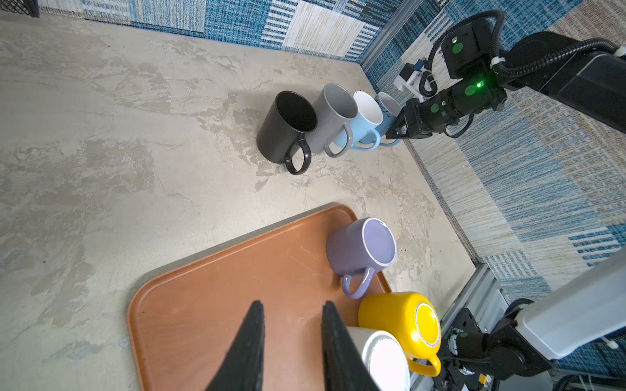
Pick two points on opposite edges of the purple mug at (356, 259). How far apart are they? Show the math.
Actual size ≈ 11.2 cm
Opposite edges: (334, 271), (394, 240)
Size in the image = √((394 − 334)² + (271 − 240)²) = 68 px
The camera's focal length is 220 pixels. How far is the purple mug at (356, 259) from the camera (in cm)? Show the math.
Distance = focal length × actual size / size in the image = 220 × 11.2 / 68 = 36.2 cm
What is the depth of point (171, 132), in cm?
35.1
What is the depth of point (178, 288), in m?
0.272
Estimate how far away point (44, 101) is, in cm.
28.6
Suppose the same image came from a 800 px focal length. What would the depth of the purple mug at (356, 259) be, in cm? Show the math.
Distance = focal length × actual size / size in the image = 800 × 11.2 / 68 = 131.8 cm
